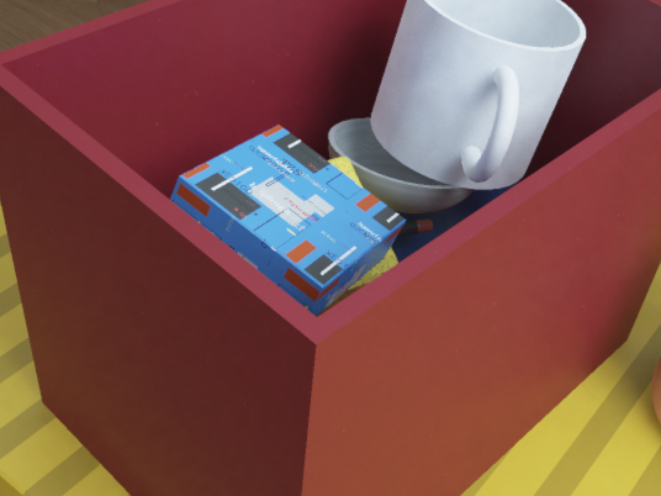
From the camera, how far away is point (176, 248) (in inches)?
13.14

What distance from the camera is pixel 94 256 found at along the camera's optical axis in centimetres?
39.1

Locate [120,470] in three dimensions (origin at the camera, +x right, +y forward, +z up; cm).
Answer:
(-10.8, 49.5, -11.4)

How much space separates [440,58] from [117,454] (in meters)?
0.254

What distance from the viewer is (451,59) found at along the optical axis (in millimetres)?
455

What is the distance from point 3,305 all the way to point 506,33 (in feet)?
1.120

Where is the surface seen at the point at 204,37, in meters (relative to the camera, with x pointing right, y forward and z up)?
(-0.061, 0.466, 0.102)

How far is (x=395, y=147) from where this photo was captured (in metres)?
0.496

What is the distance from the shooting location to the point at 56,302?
449mm

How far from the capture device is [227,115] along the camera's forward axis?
50.9 centimetres

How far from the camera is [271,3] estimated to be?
0.487 metres

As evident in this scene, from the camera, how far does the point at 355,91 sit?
0.582 meters

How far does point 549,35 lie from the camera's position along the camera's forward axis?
0.510 m

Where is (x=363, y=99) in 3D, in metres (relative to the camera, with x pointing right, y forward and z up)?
(0.020, 0.592, 0.092)

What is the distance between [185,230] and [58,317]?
155 millimetres

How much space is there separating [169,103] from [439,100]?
13.3 centimetres
